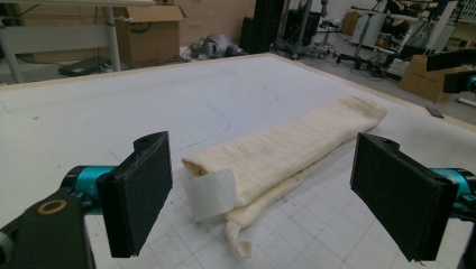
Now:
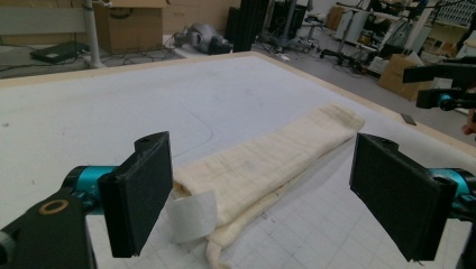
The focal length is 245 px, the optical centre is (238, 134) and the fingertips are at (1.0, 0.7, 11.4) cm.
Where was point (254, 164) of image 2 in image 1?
[272, 149]
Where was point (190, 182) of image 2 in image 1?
[208, 163]
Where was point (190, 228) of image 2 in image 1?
[208, 205]
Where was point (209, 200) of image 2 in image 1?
[227, 178]
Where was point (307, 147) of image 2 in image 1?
[326, 133]
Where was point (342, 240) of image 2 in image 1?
[368, 224]
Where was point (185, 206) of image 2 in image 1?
[204, 184]
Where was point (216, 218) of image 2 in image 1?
[234, 197]
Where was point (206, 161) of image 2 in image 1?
[223, 147]
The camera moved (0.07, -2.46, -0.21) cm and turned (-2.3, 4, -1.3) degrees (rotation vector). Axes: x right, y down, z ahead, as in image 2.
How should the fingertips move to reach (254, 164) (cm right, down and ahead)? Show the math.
Match in image 1: (272, 149)
Lens distortion: small
Without the rotation = (272, 149) rotated by (2.3, -4, 1.3) degrees = (254, 140)
Parallax in y = 140 - 164 = -24 px
Pixels from centre = 140 - 134 = 6 px
Depth = (focal length * move down - pixels from centre * move ahead) / parallax = (245 * (-2.46) - 6 * (-0.21)) / (-24) = (-602.7 - (-1.26)) / (-24) = -601.44 / (-24) = 25.1 cm
Right of the camera = (x - centre x) * depth / focal length = (254 - 238) * 25.1 / 245 = 1.6 cm
Down from the camera = (y - centre y) * depth / focal length = (164 - 134) * 25.1 / 245 = 3.1 cm
Offset = (right, down, depth) - fingertips = (1.6, 3.1, 25.1) - (1.0, 0.7, 11.4) = (0.6, 2.4, 13.7) cm
Is that point where the fingertips would close? no
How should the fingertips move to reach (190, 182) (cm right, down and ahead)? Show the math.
Match in image 1: (208, 163)
Lens distortion: small
Without the rotation = (208, 163) rotated by (2.3, -4, 1.3) degrees = (190, 152)
Parallax in y = 152 - 182 = -30 px
Pixels from centre = 152 - 134 = 18 px
Depth = (focal length * move down - pixels from centre * move ahead) / parallax = (245 * (-2.46) - 18 * (-0.21)) / (-30) = (-602.7 - (-3.78)) / (-30) = -598.92 / (-30) = 20.0 cm
Right of the camera = (x - centre x) * depth / focal length = (190 - 238) * 20.0 / 245 = -3.9 cm
Down from the camera = (y - centre y) * depth / focal length = (182 - 134) * 20.0 / 245 = 3.9 cm
Offset = (right, down, depth) - fingertips = (-3.9, 3.9, 20.0) - (1.0, 0.7, 11.4) = (-4.9, 3.2, 8.6) cm
Is that point where the fingertips would close? no
